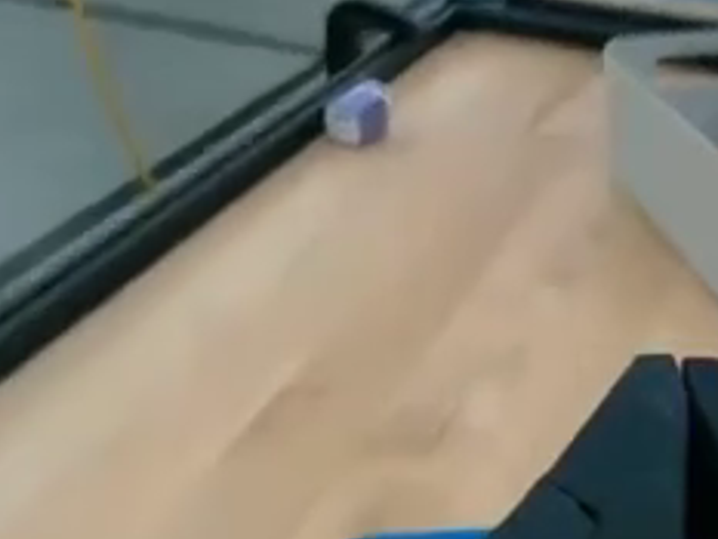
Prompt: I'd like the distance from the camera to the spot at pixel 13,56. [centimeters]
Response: 305.9 centimeters

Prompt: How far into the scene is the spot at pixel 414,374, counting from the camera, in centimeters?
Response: 46.3 centimeters

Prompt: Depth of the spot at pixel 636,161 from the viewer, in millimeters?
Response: 550 millimeters

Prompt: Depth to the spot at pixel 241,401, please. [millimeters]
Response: 455 millimeters

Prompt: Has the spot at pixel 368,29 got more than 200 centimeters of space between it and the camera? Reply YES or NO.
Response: NO

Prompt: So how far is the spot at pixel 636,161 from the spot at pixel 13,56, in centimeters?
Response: 279.6 centimeters

